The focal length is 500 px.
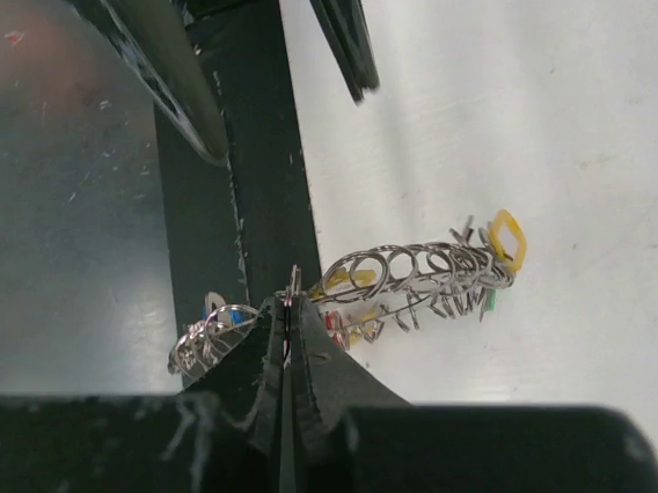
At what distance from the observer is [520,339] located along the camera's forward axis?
0.341 metres

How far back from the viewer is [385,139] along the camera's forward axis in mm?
377

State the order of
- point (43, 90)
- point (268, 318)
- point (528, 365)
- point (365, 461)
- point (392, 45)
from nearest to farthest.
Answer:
1. point (365, 461)
2. point (268, 318)
3. point (528, 365)
4. point (392, 45)
5. point (43, 90)

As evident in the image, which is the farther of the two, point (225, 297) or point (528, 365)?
point (225, 297)

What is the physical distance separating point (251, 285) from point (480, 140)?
20.0 cm

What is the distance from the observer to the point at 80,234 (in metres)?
0.436

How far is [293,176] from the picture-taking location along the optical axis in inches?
15.45

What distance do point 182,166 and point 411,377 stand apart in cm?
25.1

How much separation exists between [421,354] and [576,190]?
0.151m

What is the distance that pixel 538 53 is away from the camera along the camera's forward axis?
0.360m

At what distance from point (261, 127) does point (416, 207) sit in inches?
5.55

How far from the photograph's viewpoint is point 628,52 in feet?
1.138

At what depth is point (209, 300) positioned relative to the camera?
396 millimetres

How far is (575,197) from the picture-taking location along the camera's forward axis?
0.343 metres

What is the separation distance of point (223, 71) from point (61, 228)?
0.206 metres

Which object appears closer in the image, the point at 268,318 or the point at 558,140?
the point at 268,318

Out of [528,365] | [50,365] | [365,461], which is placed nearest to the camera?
[365,461]

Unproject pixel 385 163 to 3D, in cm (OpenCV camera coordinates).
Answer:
(4.1, -6.1, 37.5)

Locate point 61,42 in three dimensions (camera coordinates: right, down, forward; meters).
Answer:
(-0.259, -0.198, 0.464)

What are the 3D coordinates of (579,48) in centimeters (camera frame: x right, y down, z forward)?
(17.1, -13.6, 35.4)

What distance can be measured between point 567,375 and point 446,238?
4.59 inches

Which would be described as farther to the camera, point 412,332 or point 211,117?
point 412,332

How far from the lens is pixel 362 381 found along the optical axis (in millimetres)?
86
